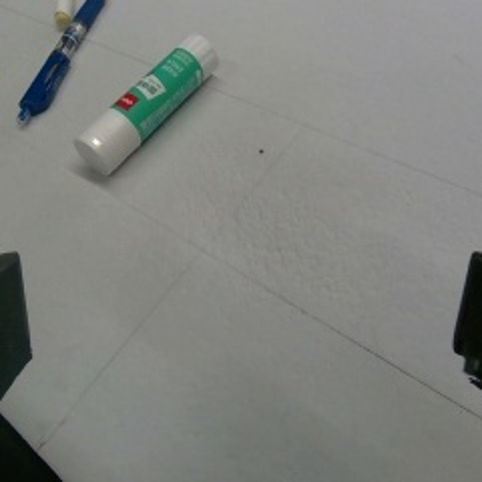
[request] Should a rope on the blue pen located at (39, 95) be pulled leftwards to centre it in the frame?
[reply] no
[request] If the camera swivels sideways, in which direction, left or right, does the glue stick located at (125, 125) get centred before it is lost?
[reply] left
[request] Suppose a toss meant for the blue pen located at (39, 95) hit the glue stick located at (125, 125) instead. Did it go wide to the right or left of the target, as seen by the camera?
[reply] right
